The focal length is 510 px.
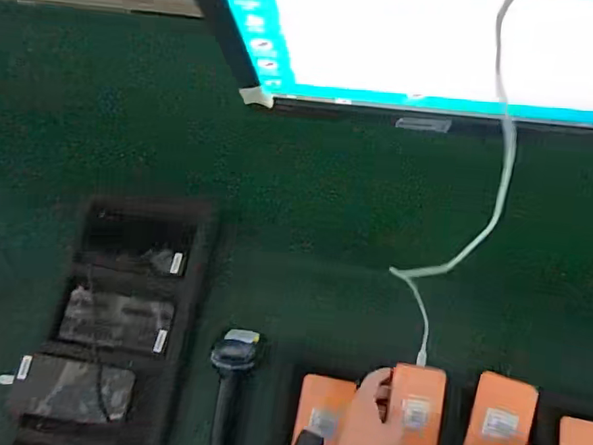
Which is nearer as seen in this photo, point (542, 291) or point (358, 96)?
point (358, 96)

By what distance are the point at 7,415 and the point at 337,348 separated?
1.544 feet

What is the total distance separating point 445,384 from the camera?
68.9 centimetres

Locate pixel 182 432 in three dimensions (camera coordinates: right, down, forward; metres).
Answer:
(-0.158, 0.291, 0.729)

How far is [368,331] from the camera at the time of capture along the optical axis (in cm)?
76.2

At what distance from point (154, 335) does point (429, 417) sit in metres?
0.415

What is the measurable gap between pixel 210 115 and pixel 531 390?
0.600 meters

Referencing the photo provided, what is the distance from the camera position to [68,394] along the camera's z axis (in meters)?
0.750

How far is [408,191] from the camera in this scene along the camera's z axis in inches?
29.29

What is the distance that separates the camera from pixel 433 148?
72.7 centimetres

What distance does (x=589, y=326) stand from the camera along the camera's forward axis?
75.2 cm

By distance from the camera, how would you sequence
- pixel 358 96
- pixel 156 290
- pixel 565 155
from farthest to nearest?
pixel 156 290
pixel 565 155
pixel 358 96

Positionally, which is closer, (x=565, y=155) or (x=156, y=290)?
(x=565, y=155)

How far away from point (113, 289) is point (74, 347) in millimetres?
97

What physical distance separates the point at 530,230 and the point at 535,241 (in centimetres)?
2.0

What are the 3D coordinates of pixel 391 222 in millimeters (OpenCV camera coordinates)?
(144, -1, 759)

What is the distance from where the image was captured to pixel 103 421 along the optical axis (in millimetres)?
742

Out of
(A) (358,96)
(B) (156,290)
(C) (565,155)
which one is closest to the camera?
(A) (358,96)

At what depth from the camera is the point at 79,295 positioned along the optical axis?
794 mm

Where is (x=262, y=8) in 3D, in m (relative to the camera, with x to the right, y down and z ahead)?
(-0.018, -0.113, 0.261)

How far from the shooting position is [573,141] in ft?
2.333

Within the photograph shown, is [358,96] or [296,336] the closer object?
[358,96]

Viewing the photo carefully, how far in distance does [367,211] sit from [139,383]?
0.420 meters
